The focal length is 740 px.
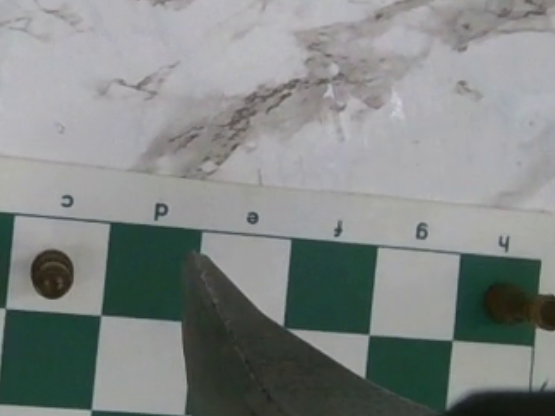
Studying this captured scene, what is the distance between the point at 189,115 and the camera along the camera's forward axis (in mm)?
296

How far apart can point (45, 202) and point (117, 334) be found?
5.9 cm

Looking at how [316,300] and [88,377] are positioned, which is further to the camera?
[316,300]

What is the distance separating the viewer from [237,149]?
0.994ft

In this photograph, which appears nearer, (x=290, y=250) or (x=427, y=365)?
(x=290, y=250)

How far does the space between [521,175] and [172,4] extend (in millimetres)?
167

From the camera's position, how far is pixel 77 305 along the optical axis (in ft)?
0.926

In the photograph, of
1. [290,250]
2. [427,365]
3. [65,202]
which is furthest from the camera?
[427,365]

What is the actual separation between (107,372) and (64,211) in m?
0.065

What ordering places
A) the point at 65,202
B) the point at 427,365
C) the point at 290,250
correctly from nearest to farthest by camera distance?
1. the point at 65,202
2. the point at 290,250
3. the point at 427,365

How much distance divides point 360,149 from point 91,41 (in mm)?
119

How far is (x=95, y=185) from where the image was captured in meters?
0.284

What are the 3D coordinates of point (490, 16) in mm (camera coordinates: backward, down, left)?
(-339, -83, -89)

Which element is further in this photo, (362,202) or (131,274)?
(362,202)

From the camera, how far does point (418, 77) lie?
328 millimetres

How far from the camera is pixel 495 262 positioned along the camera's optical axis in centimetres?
34.0

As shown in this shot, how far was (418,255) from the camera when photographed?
0.329m

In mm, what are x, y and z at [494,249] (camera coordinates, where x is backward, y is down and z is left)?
(-340, 17, -89)

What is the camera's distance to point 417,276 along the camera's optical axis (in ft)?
1.077

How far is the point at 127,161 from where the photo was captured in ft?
0.947

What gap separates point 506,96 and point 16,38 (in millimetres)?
208

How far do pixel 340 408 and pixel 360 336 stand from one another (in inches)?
9.73

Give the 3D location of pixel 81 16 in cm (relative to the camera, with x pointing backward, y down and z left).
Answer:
(-28.2, -7.6, 7.7)
